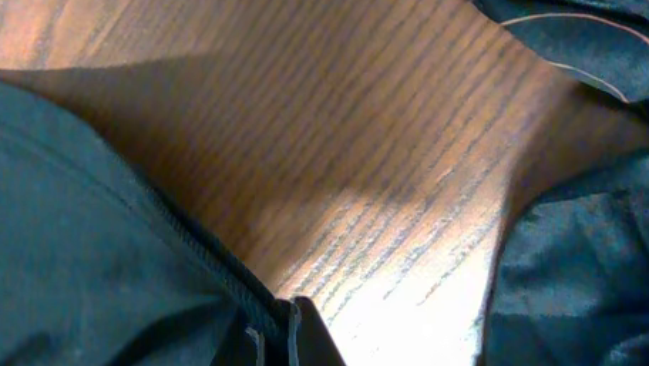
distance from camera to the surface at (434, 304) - 15 centimeters
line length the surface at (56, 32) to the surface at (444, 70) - 14 centimeters
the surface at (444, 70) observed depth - 14 centimeters
